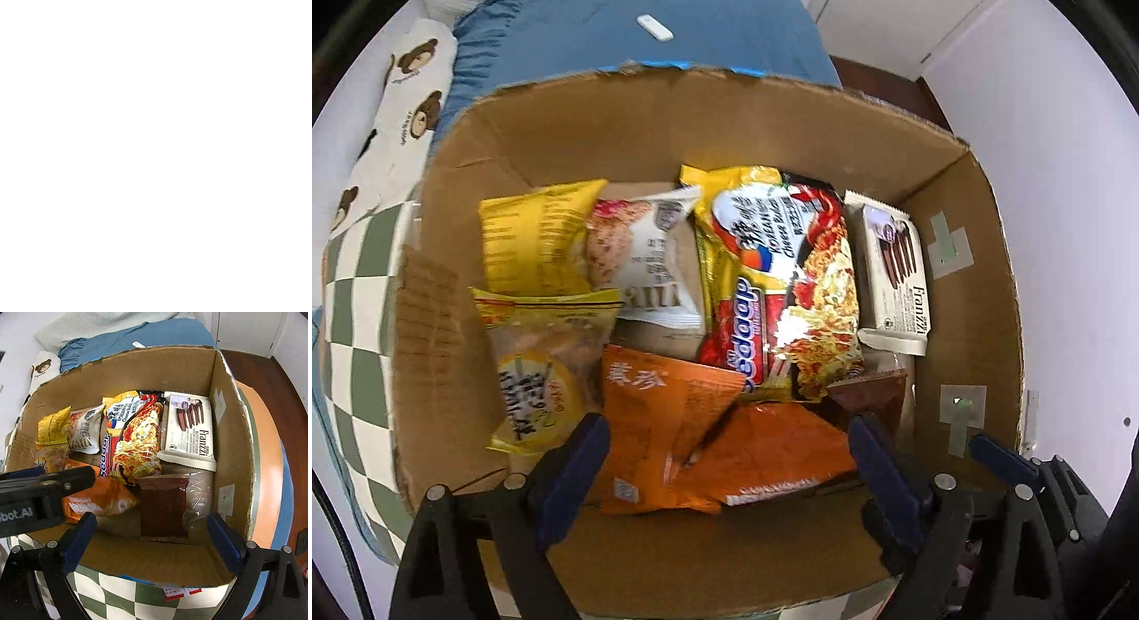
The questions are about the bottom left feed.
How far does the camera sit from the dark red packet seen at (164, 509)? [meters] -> 0.173m
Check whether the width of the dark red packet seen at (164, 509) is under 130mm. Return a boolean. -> true
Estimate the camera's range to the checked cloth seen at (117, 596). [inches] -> 7.9in
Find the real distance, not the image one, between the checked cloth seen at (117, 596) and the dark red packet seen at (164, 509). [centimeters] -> 21.1cm
